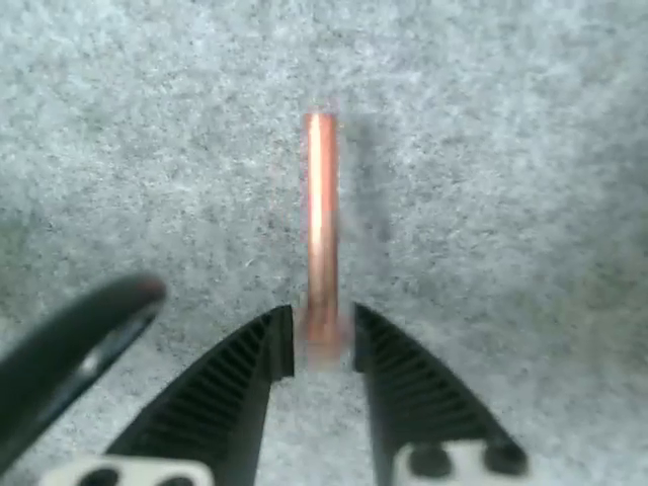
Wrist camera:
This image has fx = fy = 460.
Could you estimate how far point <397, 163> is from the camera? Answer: About 14.7 cm.
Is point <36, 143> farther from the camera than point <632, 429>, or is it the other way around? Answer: Point <632, 429>, it's more distant.
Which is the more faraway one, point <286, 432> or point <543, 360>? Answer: It's point <286, 432>.
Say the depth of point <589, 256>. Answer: 15.6 cm or so.
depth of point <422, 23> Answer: Looks like 12.9 cm.
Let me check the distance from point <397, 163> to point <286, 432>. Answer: 13.4 cm
